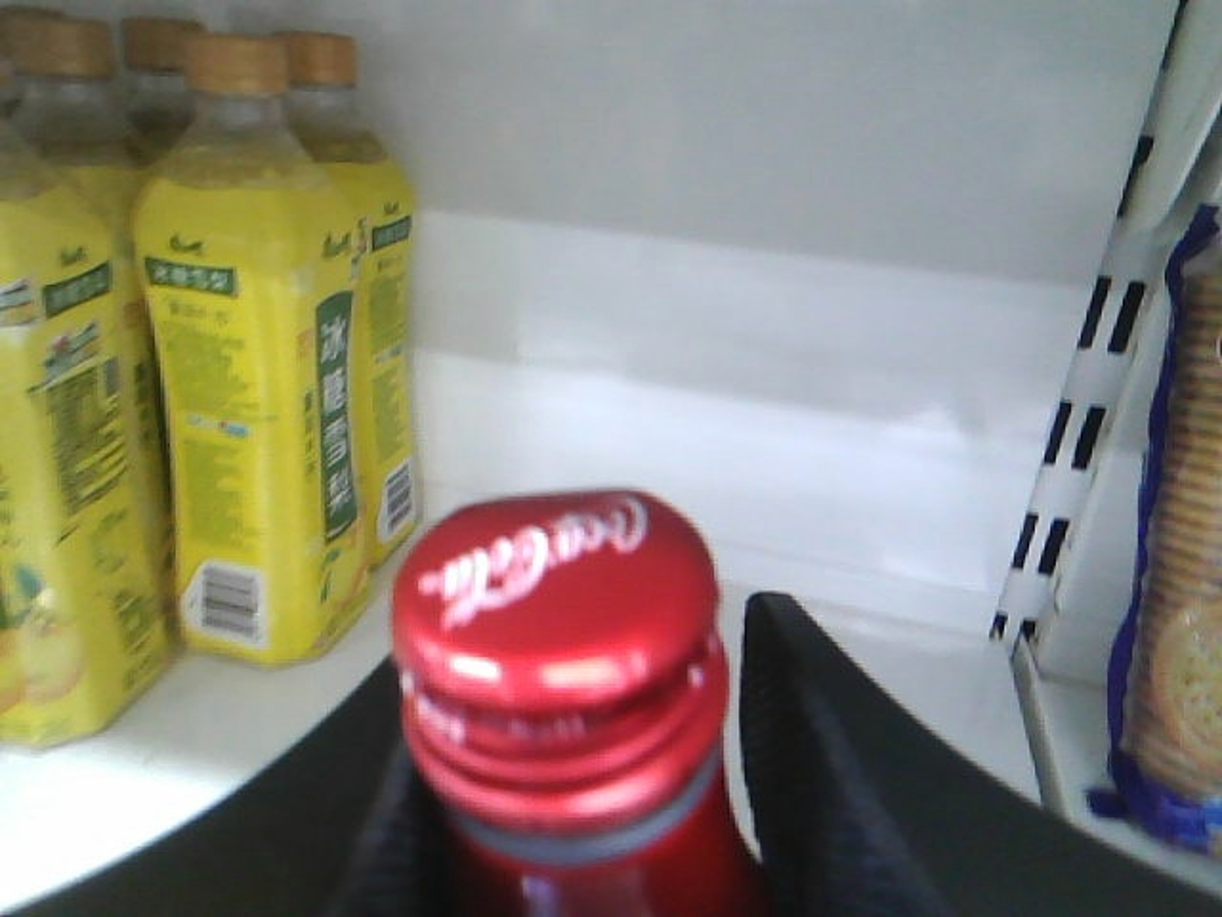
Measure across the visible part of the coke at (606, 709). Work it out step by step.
Real size ≈ 2.7 cm
Endpoints: (405, 738), (727, 693)
Apparent size = sqrt((727 - 405)^2 + (738 - 693)^2) = 325 px
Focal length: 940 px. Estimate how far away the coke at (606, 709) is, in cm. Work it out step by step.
Depth = focal length * real size / apparent size = 940 * 2.7 / 325 = 7.8 cm
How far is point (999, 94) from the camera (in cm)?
32.8
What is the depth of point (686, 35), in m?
0.346
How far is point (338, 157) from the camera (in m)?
0.348
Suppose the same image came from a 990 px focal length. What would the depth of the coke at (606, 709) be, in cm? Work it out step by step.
Depth = focal length * real size / apparent size = 990 * 2.7 / 325 = 8.2 cm
